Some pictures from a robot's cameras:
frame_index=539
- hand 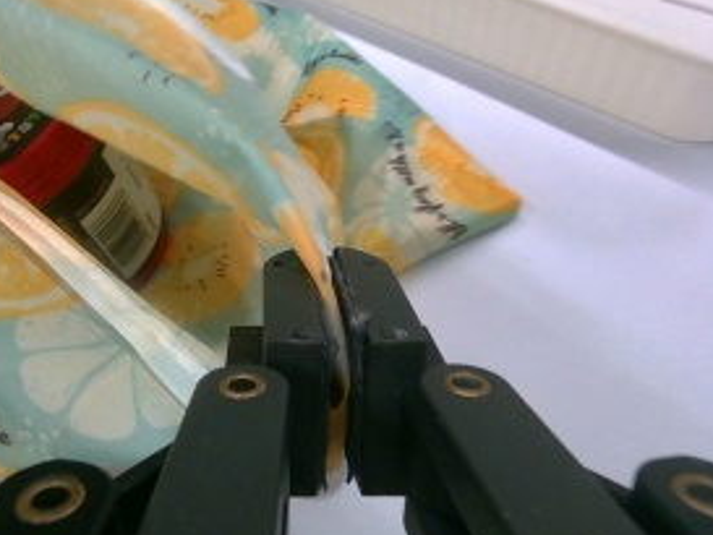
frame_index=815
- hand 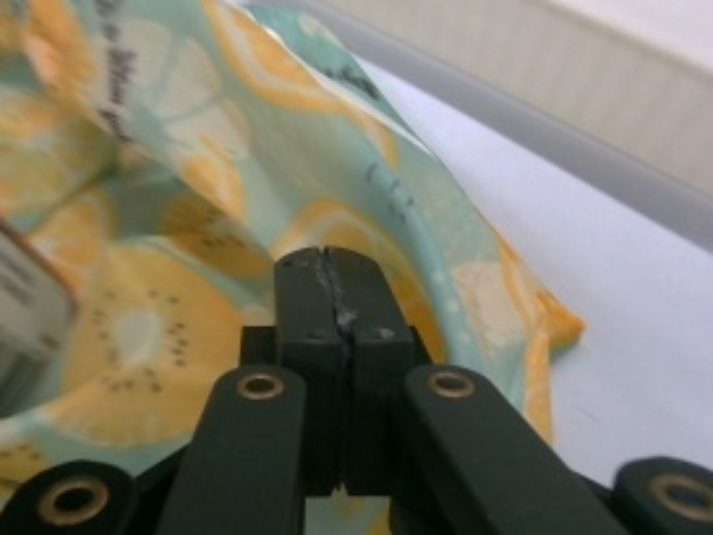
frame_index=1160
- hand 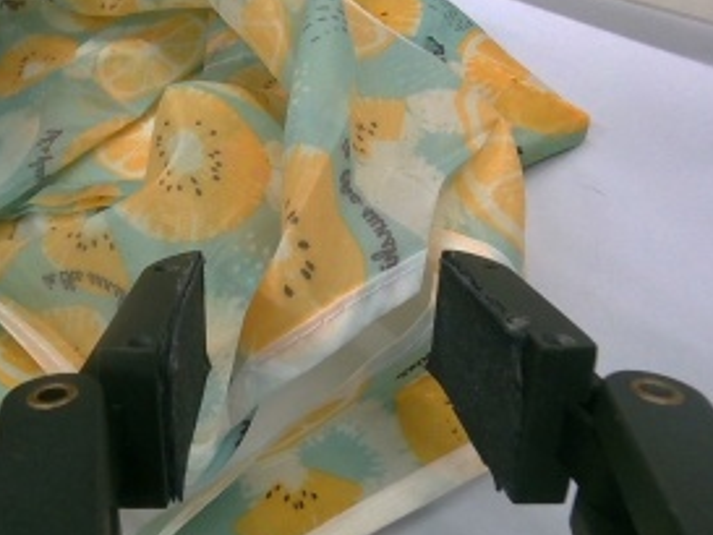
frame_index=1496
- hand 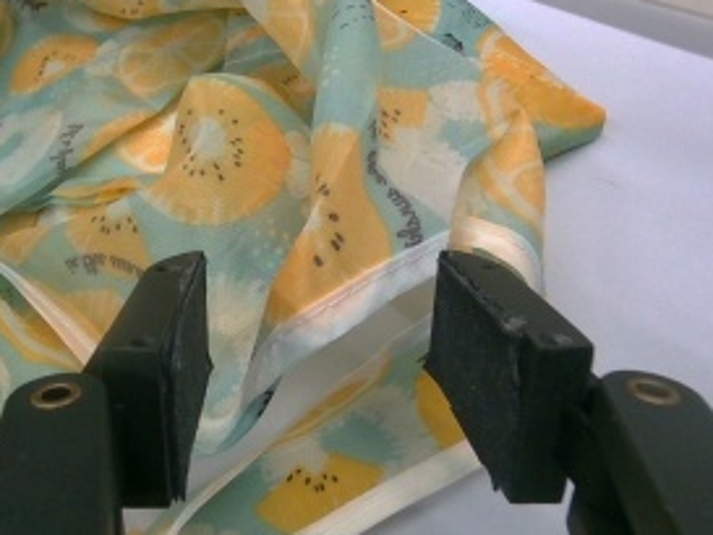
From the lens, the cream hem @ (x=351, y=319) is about 10.0 centimeters away.
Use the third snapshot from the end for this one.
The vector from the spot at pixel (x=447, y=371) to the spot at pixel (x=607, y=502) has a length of 2.4 centimeters.
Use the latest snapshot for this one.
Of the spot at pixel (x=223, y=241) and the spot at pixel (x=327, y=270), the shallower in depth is the spot at pixel (x=327, y=270).
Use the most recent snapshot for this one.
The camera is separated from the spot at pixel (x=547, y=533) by 12.6 centimeters.
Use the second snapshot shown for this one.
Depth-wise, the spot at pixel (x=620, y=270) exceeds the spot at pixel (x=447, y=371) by 7.5 centimeters.
